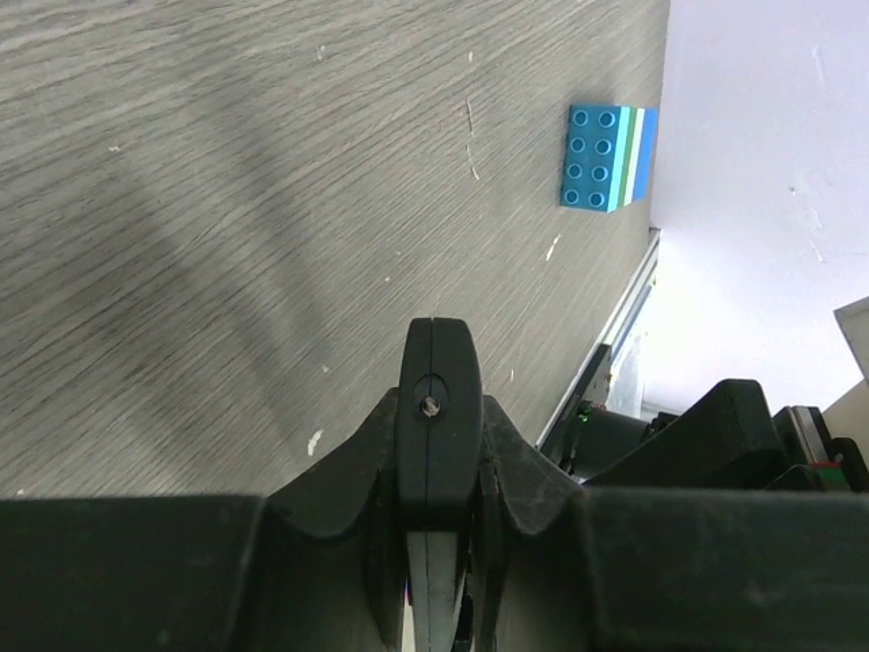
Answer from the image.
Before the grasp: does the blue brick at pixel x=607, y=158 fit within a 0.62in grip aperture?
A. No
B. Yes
A
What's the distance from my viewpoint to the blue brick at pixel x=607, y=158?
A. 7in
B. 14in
B
